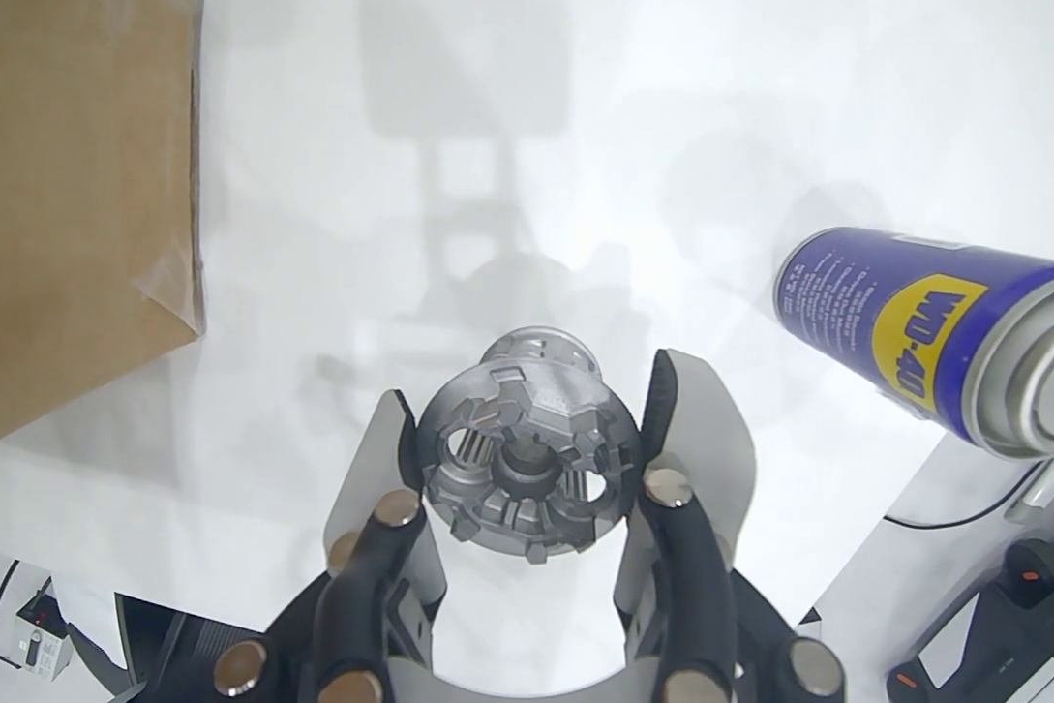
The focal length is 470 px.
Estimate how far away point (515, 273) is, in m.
0.180
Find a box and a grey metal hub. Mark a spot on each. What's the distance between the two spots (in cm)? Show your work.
Box: at (84, 201), depth ≈ 12.1 cm
Grey metal hub: at (510, 464), depth ≈ 11.6 cm
Difference in the image plane ≈ 13.8 cm
Depth difference = 12.1 - 11.6 = 0.5 cm
Straight-line distance = sqrt(difference in the image plane^2 + depth difference^2) = sqrt(13.8^2 + 0.5^2) = 13.8 cm
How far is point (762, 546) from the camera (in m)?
0.235
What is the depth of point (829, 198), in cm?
16.9
